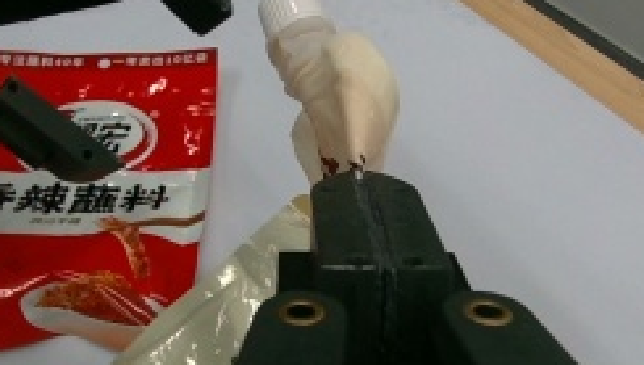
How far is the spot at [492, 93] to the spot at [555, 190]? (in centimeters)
9.6 cm.

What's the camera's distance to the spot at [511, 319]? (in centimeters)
7.0 cm.

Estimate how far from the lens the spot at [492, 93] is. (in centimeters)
42.5 cm.

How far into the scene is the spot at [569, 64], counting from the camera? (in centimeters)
48.9 cm.

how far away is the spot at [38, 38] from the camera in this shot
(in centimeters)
42.6 cm.

